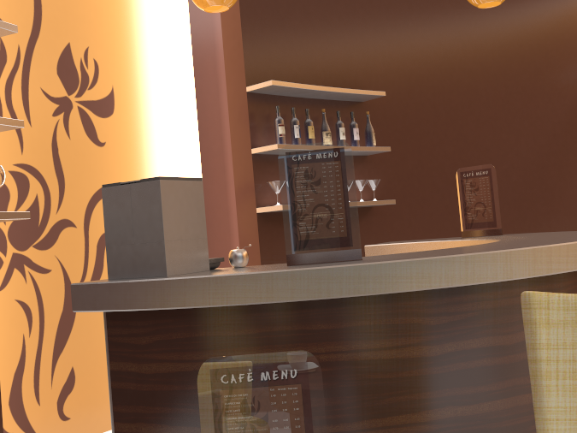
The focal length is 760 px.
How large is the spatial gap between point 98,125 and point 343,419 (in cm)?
341

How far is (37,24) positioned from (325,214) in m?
3.07

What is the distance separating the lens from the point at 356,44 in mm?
6269

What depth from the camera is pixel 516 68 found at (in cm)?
724

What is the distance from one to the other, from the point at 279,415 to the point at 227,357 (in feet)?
0.42

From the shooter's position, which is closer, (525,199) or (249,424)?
(249,424)

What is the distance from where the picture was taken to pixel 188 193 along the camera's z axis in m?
2.69

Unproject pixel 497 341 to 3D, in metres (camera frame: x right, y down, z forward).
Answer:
(0.68, 0.41, 2.53)

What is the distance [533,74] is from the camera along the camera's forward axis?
24.0ft

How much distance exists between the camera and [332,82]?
6.06 m

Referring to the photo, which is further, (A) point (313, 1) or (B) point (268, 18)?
(A) point (313, 1)

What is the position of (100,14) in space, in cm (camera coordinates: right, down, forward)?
(-133, -143, 528)

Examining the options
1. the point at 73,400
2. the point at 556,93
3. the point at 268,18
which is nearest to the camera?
the point at 73,400

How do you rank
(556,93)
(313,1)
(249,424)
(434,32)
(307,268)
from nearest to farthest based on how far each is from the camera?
(249,424) → (307,268) → (313,1) → (434,32) → (556,93)

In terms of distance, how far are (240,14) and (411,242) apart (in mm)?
2120

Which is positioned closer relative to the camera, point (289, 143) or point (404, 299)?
point (404, 299)

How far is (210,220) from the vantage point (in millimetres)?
6570

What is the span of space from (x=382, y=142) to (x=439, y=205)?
2.69 ft

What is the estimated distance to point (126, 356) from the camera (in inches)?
101

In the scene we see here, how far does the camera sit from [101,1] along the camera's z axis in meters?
5.30

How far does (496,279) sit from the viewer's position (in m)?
2.47

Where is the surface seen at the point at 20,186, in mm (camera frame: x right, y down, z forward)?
(-1658, -187, 4602)

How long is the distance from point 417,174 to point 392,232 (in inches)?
23.3
